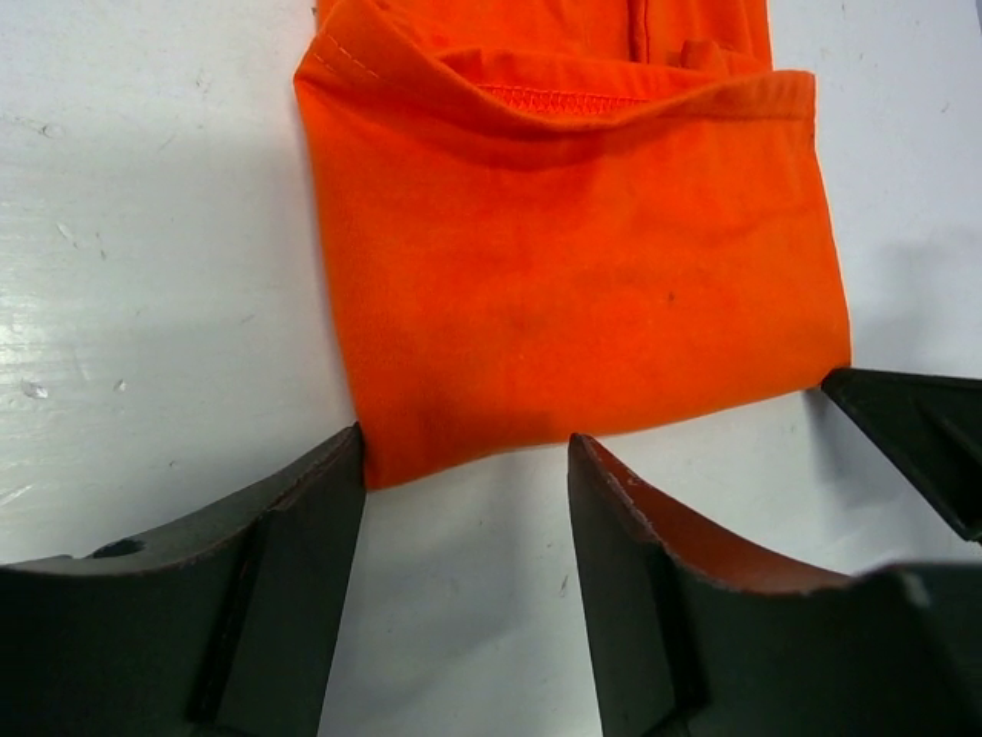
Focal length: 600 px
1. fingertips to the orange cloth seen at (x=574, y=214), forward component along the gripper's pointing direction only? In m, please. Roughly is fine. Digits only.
0.08
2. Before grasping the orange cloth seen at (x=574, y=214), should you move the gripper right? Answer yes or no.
Yes
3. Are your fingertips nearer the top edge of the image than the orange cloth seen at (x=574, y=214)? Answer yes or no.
No
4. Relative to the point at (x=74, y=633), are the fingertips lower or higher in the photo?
Higher
